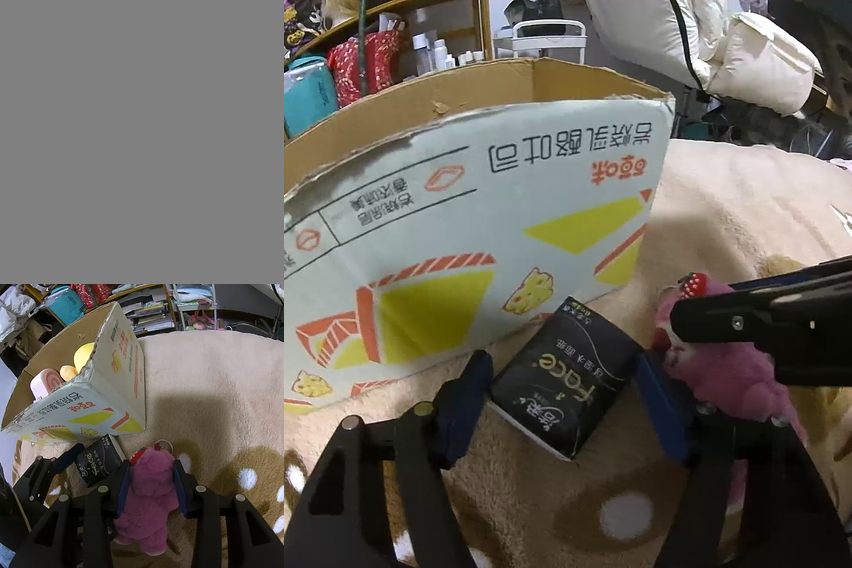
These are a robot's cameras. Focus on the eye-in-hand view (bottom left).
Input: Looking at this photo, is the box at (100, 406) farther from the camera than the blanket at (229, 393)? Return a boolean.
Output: false
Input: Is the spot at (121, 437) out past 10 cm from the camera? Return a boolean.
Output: true
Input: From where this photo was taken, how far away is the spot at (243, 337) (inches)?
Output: ~6.2 in
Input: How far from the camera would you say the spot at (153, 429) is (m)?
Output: ~0.163 m
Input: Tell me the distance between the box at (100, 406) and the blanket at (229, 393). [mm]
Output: ~148 mm
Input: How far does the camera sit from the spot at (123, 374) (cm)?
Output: ~11.7 cm
